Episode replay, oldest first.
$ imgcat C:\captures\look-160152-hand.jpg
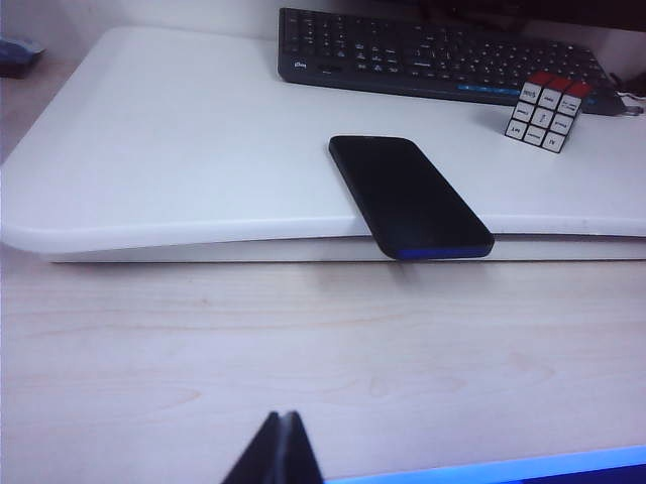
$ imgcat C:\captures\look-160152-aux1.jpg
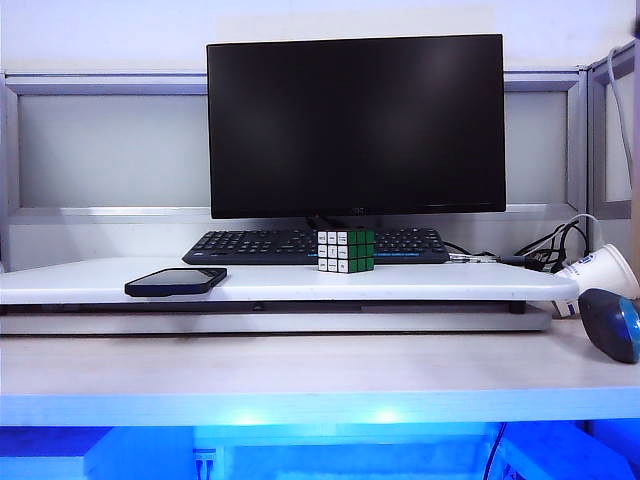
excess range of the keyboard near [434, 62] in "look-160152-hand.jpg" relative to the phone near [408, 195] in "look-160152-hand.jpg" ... 22.0 centimetres
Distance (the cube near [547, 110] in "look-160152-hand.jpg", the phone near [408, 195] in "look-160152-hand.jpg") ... 21.2 centimetres
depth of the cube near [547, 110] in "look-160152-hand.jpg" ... 45.2 centimetres
